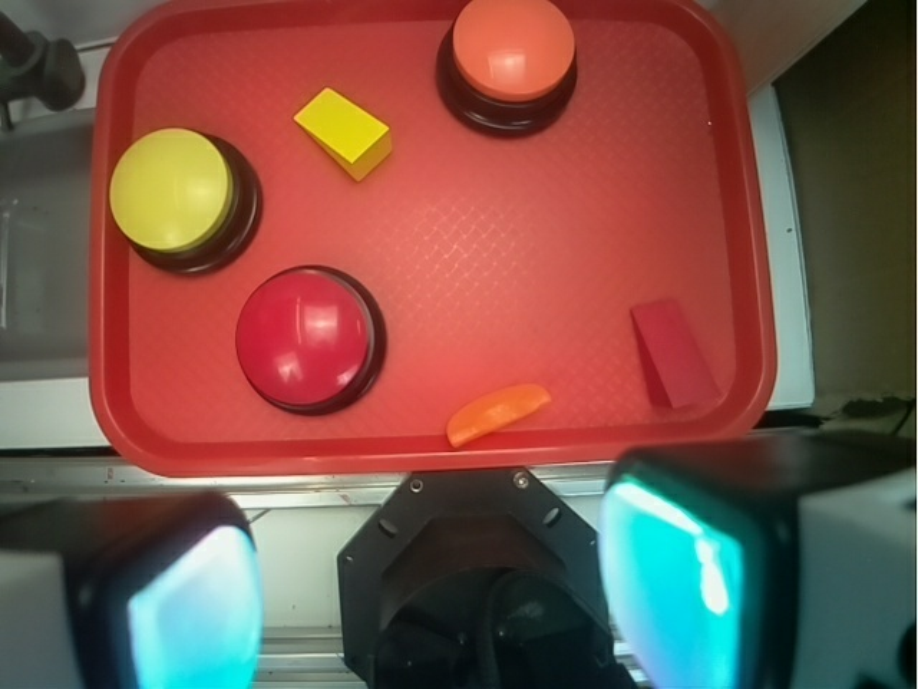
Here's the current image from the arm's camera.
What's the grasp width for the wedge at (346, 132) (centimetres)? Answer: Approximately 3.5 centimetres
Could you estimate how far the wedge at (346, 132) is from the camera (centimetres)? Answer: Approximately 28.5 centimetres
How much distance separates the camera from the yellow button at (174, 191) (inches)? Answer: Approximately 10.4 inches
